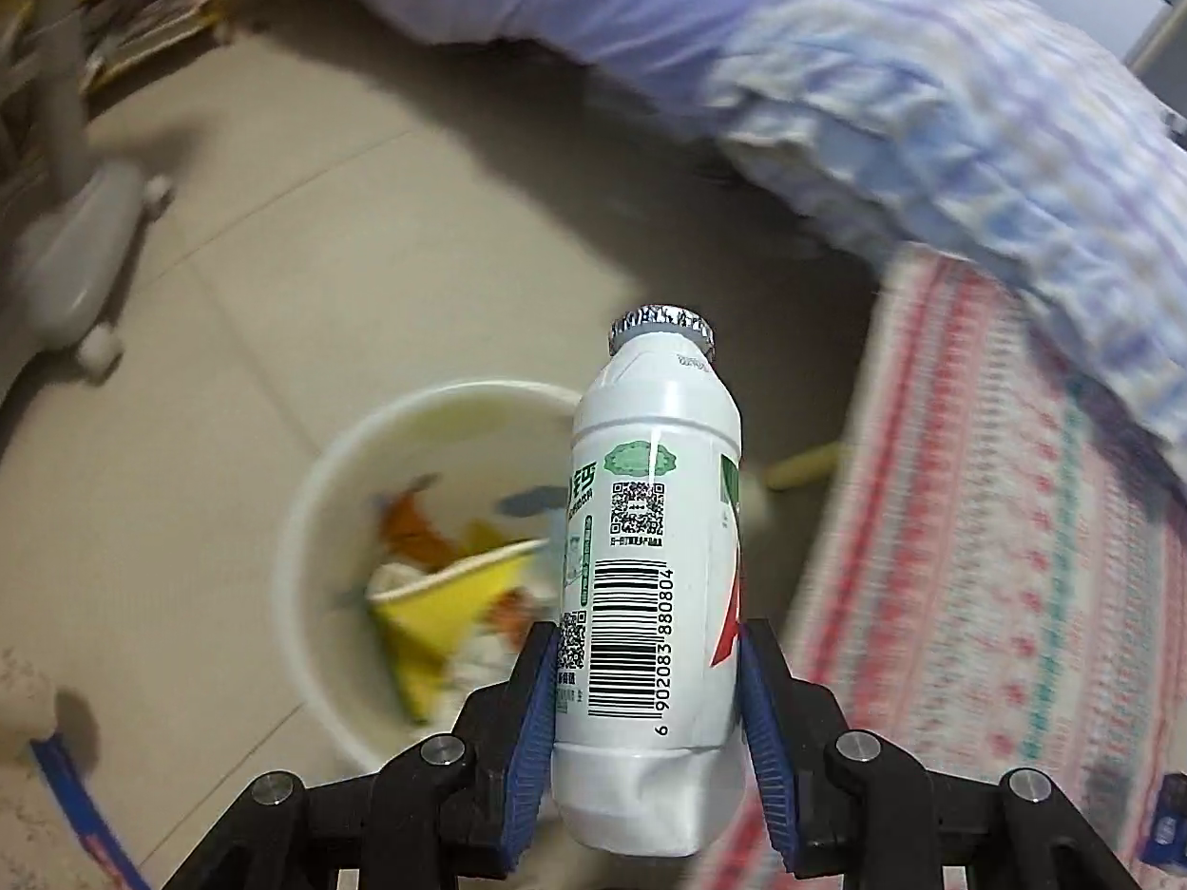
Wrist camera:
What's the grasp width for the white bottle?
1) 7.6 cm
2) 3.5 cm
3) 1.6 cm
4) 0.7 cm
2
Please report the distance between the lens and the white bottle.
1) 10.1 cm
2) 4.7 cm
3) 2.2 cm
1
